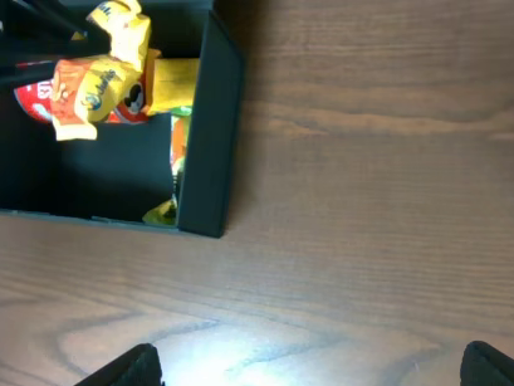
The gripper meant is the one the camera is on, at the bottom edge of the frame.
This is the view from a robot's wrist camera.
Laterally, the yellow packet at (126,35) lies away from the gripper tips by 5.1 inches to the left.
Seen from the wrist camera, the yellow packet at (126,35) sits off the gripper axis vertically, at 2.9 inches up.
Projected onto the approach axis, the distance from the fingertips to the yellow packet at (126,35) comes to 9.7 inches.
